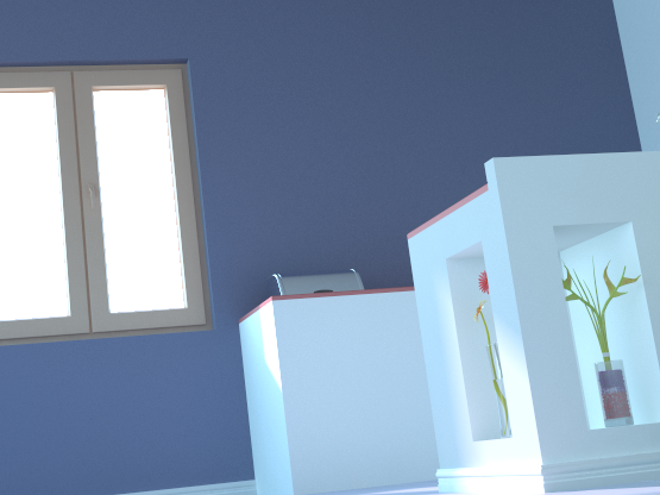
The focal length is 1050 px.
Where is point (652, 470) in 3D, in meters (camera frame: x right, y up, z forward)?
(0.75, -0.52, 2.56)

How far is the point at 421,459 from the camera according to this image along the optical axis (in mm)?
4094

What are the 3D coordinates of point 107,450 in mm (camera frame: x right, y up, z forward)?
(-924, -844, 4331)

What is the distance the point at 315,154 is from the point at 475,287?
2.09 metres

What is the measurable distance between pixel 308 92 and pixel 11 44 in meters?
1.38

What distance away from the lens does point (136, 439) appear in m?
4.38

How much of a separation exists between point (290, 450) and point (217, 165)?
1.42 m

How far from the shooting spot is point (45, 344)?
4.35m

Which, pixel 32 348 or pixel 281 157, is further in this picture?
pixel 281 157

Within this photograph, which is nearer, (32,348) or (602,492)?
(602,492)

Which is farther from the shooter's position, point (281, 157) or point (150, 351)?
point (281, 157)

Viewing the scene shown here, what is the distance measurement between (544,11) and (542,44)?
18 cm

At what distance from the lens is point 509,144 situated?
17.1 ft

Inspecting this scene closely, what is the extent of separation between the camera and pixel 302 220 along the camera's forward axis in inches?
189

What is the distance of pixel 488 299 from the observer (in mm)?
2941

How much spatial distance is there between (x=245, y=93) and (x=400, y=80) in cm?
77

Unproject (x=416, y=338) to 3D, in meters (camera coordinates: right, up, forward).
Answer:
(0.34, -0.36, 4.20)

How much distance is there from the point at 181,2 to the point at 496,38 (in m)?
1.58

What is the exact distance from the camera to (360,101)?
5.02 metres

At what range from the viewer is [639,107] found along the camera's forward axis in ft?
17.8

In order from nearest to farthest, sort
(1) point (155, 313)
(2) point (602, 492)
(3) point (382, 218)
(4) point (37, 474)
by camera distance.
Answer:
(2) point (602, 492) < (4) point (37, 474) < (1) point (155, 313) < (3) point (382, 218)

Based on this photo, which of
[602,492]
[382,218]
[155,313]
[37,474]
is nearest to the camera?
[602,492]

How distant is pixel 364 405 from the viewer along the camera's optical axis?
4075 millimetres
